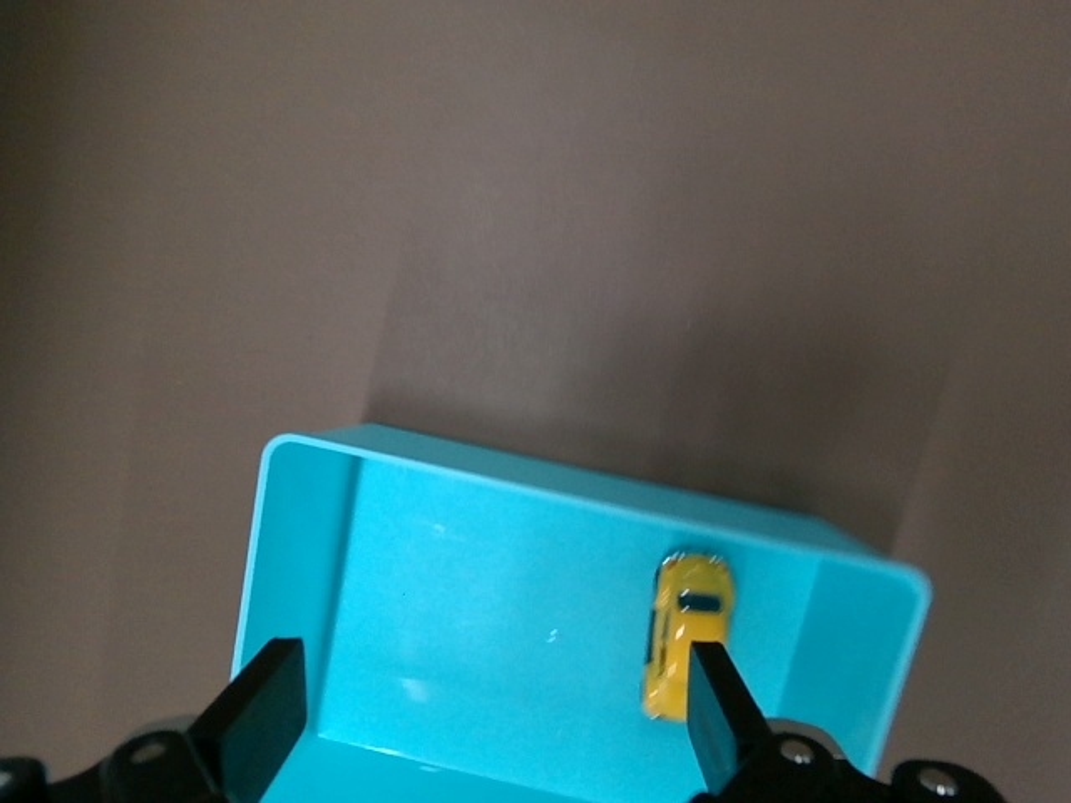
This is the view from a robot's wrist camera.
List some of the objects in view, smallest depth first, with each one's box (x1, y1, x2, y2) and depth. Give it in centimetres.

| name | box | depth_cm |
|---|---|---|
| yellow toy car | [643, 554, 735, 721] | 37.6 |
| blue plastic bin | [234, 425, 929, 803] | 41.9 |

